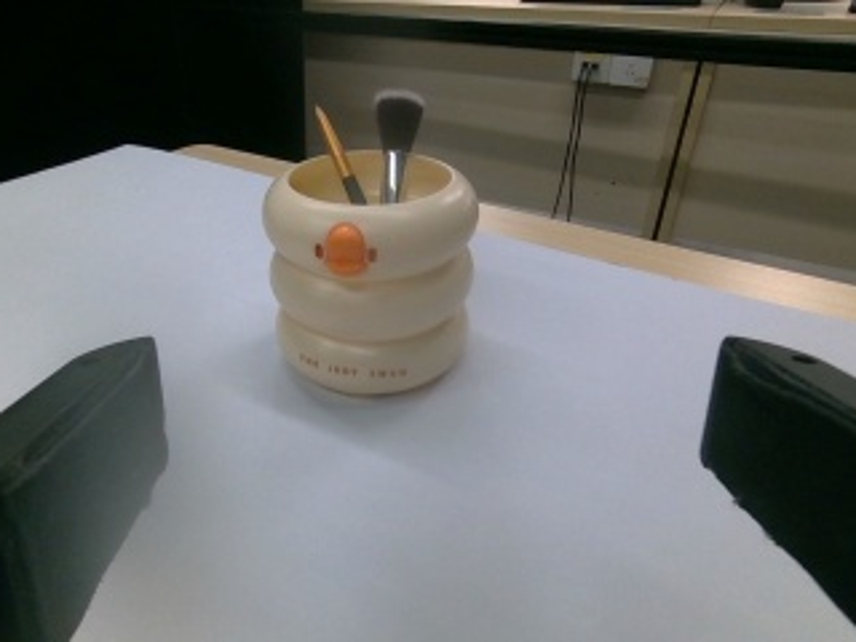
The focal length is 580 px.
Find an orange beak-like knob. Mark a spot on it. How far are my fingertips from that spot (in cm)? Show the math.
Where the fingertips would meet: pixel (427, 353), depth ≈ 11.2 cm
Orange beak-like knob: pixel (346, 250), depth ≈ 23.8 cm
Ahead = object depth − fingertip depth = 23.8 − 11.2 = 12.6 cm
Right of the fingertips ≈ -2.3 cm
Down from the fingertips ≈ -3.5 cm
Total distance = √(ahead² + right² + down²) = √(12.6² + (-2.3)² + (-3.5)²) = 13.3 cm
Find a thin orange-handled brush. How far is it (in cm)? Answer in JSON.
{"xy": [335, 153], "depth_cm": 29.9}
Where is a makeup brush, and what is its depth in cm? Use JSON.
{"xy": [394, 127], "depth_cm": 29.2}
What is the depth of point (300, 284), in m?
0.27
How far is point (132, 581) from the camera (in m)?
0.21
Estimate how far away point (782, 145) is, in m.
1.25
